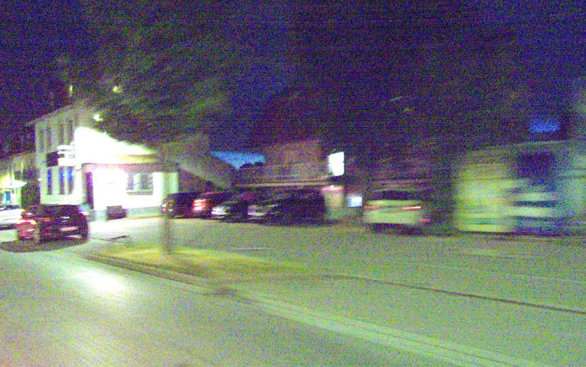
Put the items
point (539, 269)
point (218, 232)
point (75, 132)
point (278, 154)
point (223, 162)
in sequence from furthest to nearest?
1. point (223, 162)
2. point (278, 154)
3. point (75, 132)
4. point (218, 232)
5. point (539, 269)

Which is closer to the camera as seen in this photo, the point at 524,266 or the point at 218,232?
the point at 524,266

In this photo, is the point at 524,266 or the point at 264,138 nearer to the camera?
the point at 524,266

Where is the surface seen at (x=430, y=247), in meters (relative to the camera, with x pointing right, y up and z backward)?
(3.22, -1.46, -8.93)

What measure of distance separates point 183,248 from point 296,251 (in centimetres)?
309

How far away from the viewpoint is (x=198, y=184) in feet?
101

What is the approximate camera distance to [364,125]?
51.0ft

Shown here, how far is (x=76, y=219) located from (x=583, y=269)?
15252mm

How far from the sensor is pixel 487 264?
697 cm

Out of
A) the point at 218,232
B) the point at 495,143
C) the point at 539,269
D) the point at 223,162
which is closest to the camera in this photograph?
the point at 539,269

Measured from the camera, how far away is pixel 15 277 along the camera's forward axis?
7.87 metres

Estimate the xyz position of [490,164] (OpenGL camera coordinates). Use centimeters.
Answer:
(540, 49, -1048)

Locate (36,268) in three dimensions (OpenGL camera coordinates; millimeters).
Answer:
(-5773, -1869, -8901)

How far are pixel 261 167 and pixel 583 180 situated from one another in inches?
836

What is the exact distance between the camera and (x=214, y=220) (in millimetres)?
20812

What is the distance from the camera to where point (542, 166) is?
9.53 meters

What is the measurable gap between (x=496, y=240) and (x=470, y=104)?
341 cm

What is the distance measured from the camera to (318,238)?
11.7 metres

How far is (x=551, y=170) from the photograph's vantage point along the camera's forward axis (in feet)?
30.7

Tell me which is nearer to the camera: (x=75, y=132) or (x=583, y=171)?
(x=583, y=171)

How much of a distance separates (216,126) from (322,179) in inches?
632

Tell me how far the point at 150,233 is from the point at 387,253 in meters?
10.6

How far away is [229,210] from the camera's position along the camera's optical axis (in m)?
19.7
